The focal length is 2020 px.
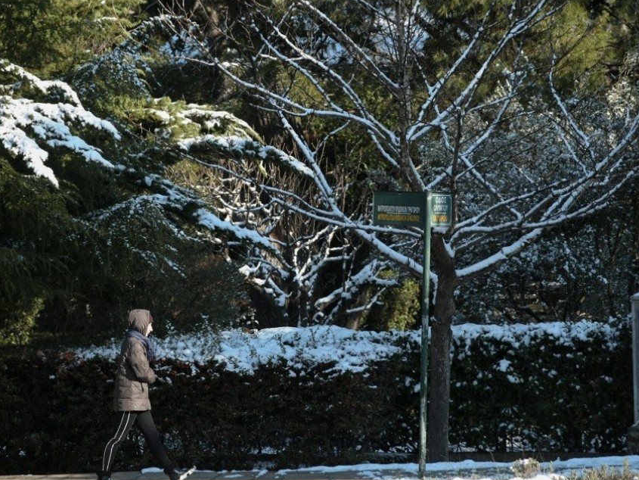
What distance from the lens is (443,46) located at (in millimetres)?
25830

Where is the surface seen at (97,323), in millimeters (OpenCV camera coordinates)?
(-2684, 1009, 24362)

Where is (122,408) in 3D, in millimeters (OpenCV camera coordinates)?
(-1672, 1426, 17097)

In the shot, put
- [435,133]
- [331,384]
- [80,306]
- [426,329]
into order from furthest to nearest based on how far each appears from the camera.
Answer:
[435,133] > [80,306] > [331,384] > [426,329]

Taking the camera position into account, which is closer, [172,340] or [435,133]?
[172,340]

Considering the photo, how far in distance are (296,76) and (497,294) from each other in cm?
608

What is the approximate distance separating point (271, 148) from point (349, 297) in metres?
12.7

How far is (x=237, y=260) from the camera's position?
114ft

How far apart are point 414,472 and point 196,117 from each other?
1292 centimetres

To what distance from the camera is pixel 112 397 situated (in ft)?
66.1

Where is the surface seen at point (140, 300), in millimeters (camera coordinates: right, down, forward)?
(-2128, 714, 23966)

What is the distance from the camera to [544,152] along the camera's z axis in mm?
28734

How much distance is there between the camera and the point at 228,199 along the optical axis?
123 feet

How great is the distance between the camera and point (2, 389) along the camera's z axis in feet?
67.4

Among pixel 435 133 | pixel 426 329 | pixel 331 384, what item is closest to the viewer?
pixel 426 329

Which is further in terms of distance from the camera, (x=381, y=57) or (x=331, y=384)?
(x=381, y=57)

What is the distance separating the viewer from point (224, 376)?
1992 cm

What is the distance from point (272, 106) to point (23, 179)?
5488 millimetres

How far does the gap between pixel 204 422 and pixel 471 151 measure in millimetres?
4351

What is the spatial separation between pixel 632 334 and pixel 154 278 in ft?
19.9

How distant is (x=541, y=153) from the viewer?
95.0ft

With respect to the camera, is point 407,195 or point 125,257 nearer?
point 407,195

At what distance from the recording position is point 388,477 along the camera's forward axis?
57.4 ft
